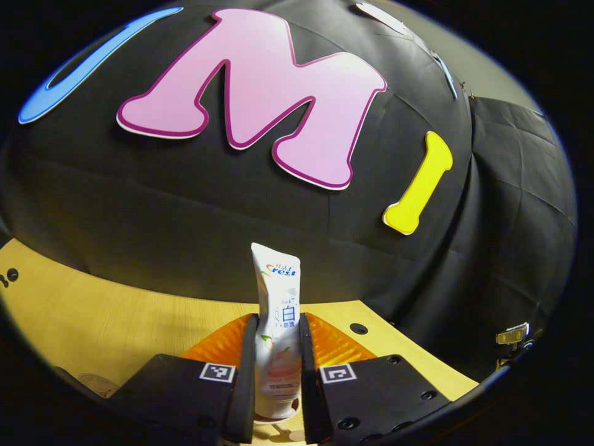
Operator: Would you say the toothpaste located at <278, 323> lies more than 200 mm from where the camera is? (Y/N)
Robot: N.
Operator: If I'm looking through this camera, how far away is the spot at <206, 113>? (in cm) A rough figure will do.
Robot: Somewhere near 19 cm.
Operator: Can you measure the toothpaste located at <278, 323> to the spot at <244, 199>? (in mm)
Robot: My estimate is 199 mm.
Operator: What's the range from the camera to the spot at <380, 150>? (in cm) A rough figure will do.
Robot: 32 cm, roughly.
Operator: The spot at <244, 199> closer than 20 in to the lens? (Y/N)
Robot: Y.
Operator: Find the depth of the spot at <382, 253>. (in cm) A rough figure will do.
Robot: Maybe 45 cm.
